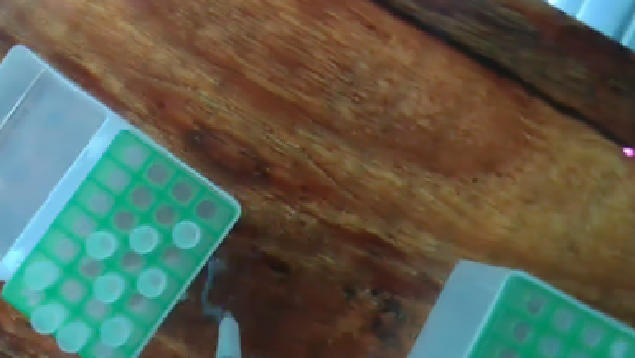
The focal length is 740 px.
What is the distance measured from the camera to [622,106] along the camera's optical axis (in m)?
0.566

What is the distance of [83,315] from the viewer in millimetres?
403

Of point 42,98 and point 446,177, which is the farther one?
point 446,177

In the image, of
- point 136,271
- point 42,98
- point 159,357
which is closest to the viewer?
point 136,271

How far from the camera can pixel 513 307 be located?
0.427m

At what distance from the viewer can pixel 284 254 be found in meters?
0.548

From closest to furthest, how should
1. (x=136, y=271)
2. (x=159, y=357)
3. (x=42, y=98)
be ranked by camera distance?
(x=136, y=271) < (x=42, y=98) < (x=159, y=357)

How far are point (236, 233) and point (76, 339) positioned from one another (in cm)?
17.0

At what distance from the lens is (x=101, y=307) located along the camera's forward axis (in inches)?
15.93

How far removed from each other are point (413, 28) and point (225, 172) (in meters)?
0.174

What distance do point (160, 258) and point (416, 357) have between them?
0.208m

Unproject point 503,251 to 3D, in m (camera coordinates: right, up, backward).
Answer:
(0.134, -0.052, -0.558)

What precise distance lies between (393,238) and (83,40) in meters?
0.272

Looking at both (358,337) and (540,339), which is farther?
(358,337)

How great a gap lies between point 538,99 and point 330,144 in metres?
0.153

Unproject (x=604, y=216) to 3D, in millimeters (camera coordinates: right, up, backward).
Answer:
(205, -27, -564)

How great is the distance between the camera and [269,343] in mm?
547

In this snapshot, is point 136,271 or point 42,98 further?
point 42,98

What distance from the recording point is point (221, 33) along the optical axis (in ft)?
1.795

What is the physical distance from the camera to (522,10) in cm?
56.2

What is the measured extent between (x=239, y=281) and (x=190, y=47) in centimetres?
17.7

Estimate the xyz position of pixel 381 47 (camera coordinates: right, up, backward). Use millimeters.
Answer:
(47, 97, -555)

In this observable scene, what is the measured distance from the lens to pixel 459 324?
471 mm
